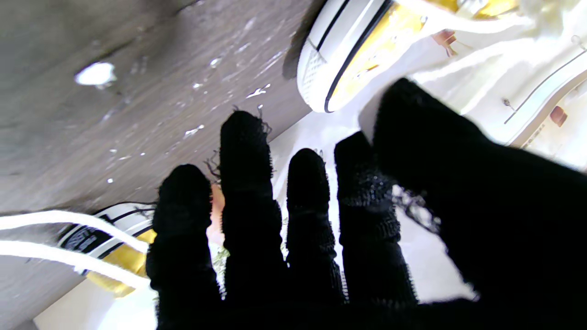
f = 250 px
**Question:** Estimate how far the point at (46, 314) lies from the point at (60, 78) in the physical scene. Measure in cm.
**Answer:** About 59.4 cm, straight-line.

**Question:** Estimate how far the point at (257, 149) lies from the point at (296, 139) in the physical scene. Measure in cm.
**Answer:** About 44.3 cm, straight-line.

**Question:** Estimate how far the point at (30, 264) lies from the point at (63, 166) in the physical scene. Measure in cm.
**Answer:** About 14.9 cm, straight-line.

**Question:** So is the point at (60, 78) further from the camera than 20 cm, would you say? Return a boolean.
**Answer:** False

